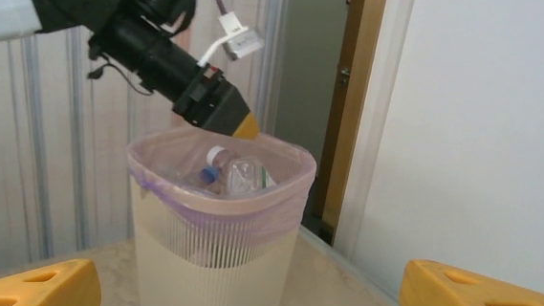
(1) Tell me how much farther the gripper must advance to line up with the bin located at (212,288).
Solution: About 28.8 centimetres along the axis.
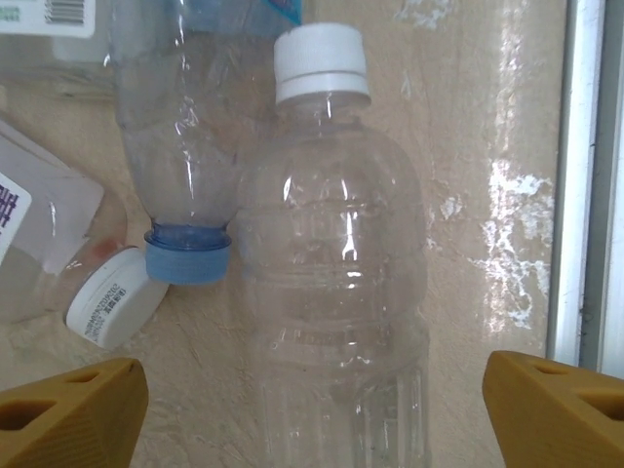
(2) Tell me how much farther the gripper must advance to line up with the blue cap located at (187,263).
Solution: About 5.1 centimetres along the axis.
